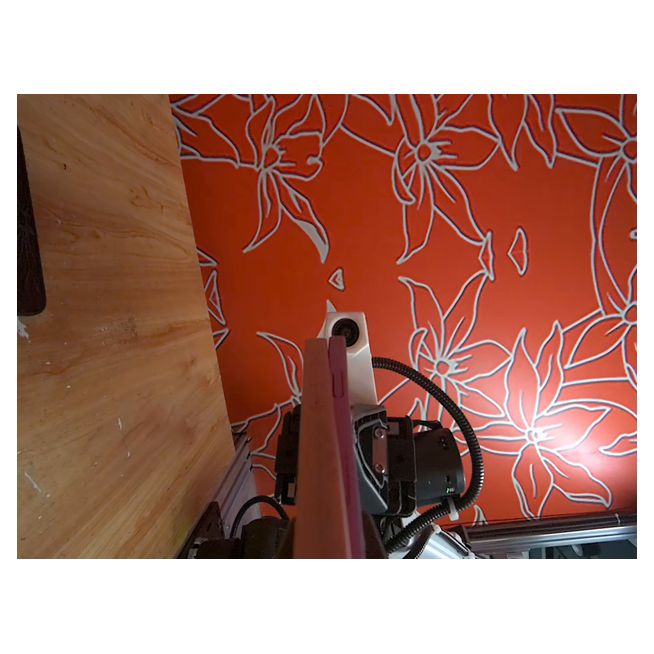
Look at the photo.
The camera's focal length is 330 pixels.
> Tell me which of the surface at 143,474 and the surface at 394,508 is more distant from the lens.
Probably the surface at 143,474.
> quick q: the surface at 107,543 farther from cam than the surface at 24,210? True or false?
True.
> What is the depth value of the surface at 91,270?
34.5 cm, roughly.
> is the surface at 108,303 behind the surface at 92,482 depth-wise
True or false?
True.
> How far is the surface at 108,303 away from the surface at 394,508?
Estimated: 34.6 cm.
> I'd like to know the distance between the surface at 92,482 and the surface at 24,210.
Around 22.6 cm.
